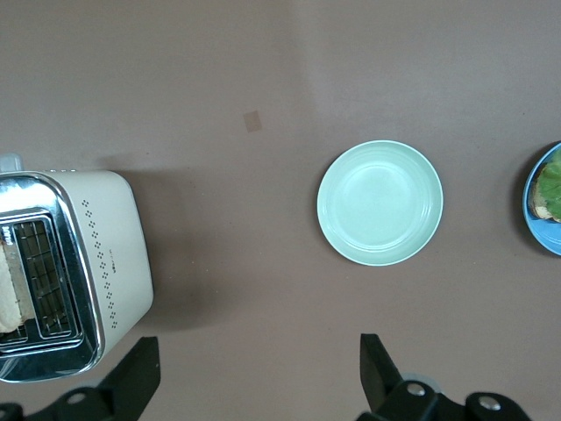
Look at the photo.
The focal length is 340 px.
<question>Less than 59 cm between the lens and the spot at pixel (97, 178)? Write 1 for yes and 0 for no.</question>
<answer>1</answer>
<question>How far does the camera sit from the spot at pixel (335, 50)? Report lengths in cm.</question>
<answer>52.6</answer>
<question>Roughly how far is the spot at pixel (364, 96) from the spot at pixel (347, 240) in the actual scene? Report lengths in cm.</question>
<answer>23.1</answer>
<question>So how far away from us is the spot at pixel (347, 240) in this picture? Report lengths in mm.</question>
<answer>556</answer>
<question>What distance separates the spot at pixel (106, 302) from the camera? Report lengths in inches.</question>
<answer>16.5</answer>
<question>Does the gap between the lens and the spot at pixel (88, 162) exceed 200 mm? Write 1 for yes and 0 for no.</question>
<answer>1</answer>
